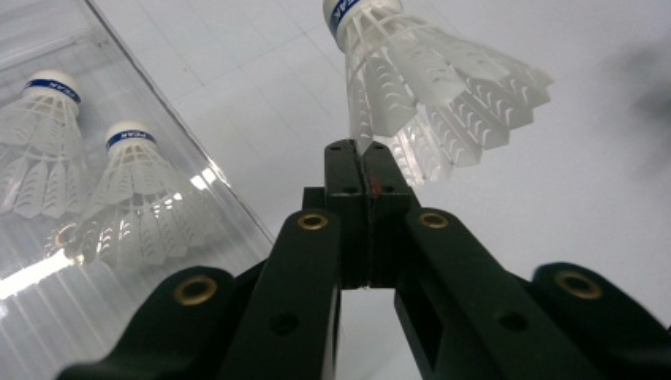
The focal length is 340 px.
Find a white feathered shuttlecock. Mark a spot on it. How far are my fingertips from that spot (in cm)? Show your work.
Where the fingertips would meet: at (351, 175), depth ≈ 10.8 cm
White feathered shuttlecock: at (43, 167), depth ≈ 19.3 cm
Forward = object depth - fingertip depth = 19.3 - 10.8 = 8.5 cm
Right of the fingertips ≈ -17.1 cm
Down from the fingertips ≈ -0.9 cm
Straight-line distance = √(forward² + right² + down²) = √(8.5² + (-17.1)² + (-0.9)²) = 19.1 cm
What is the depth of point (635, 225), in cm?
27.3
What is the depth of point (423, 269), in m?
0.07
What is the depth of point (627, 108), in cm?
31.3
